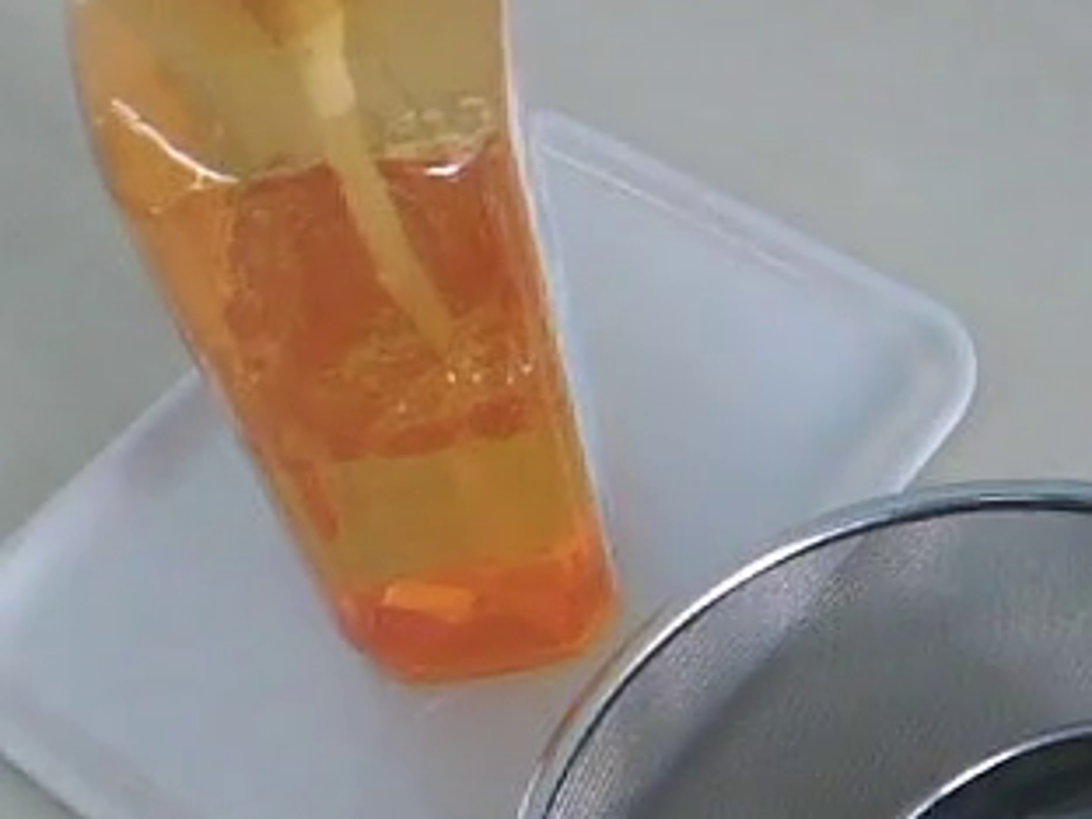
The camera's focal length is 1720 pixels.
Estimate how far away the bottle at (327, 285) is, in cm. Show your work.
Physical span: about 7.0 cm
Endpoints: (173, 314), (534, 247)
Span in pixels = sqrt((534 - 173)^2 + (314 - 247)^2) = 367 px
Distance from the camera = focal length * physical span / span in pixels = 1720 * 7.0 / 367 = 32.8 cm
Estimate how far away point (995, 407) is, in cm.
50.4
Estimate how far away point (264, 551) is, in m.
0.494
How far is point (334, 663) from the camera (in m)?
0.472
